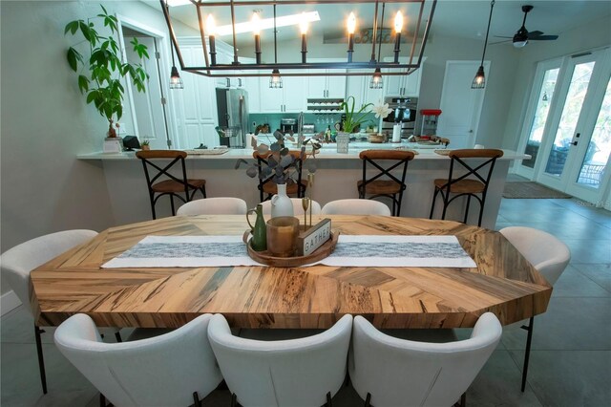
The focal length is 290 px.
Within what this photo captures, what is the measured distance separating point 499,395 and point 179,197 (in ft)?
9.22

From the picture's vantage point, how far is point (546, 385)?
1.53 meters

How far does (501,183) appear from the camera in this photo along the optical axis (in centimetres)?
303

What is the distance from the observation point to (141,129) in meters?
4.59

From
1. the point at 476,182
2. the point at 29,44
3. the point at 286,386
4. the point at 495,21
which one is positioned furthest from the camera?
the point at 495,21

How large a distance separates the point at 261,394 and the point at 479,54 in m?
6.95

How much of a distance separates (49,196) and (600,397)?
3.90 meters

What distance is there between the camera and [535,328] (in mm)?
1928

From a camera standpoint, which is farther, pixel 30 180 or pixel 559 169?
pixel 559 169

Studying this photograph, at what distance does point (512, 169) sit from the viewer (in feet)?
20.9

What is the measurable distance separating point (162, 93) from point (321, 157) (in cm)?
315

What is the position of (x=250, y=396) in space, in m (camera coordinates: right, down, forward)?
(-0.18, 0.62, 0.95)

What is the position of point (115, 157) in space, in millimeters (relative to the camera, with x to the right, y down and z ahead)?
(-1801, -440, 2771)

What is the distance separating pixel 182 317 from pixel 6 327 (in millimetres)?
1915

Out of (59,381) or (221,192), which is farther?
(221,192)

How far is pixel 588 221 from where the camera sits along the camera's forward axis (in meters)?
3.71

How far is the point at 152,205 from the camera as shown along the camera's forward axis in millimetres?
2893

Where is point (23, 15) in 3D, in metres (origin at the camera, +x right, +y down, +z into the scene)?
(-2.09, -1.39, 2.16)

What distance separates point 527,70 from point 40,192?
7675 mm

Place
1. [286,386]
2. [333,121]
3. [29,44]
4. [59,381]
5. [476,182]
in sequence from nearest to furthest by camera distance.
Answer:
[286,386], [59,381], [29,44], [476,182], [333,121]

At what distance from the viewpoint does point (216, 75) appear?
1835 mm

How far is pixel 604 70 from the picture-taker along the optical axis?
4184 millimetres

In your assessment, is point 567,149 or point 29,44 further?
point 567,149
